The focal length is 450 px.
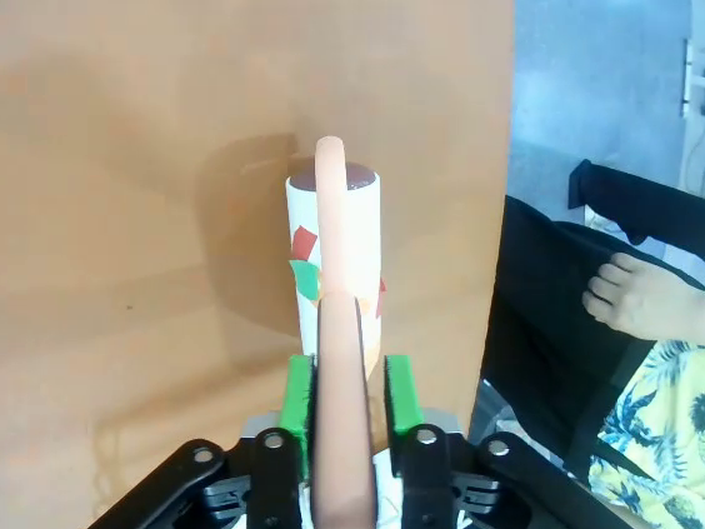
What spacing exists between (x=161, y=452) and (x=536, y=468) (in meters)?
0.23

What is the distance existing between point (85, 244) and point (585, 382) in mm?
618

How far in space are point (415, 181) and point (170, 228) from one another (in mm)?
141

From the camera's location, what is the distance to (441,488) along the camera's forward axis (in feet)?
0.28

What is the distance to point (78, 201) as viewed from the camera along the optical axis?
0.17 m

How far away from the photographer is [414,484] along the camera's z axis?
88 millimetres

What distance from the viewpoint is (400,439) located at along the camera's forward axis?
10.6cm

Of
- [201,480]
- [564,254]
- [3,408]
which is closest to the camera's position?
[201,480]

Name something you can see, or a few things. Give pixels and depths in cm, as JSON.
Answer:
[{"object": "table", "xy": [135, 143], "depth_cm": 17.6}, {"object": "roll", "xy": [364, 243], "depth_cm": 17.7}, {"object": "handle", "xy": [341, 367], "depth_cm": 13.2}]

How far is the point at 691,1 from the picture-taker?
1.93 m

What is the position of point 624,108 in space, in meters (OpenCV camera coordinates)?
(1.307, -0.746, 1.814)

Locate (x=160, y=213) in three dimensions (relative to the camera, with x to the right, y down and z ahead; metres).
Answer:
(-0.088, -0.023, 0.194)

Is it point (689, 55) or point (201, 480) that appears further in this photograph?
point (689, 55)

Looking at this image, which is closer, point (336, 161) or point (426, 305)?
point (336, 161)

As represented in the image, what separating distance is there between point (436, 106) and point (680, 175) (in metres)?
3.13

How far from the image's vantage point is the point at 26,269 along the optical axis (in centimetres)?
16.7

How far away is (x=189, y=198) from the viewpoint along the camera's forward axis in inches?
7.84

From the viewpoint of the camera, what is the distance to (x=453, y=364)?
1.156 ft
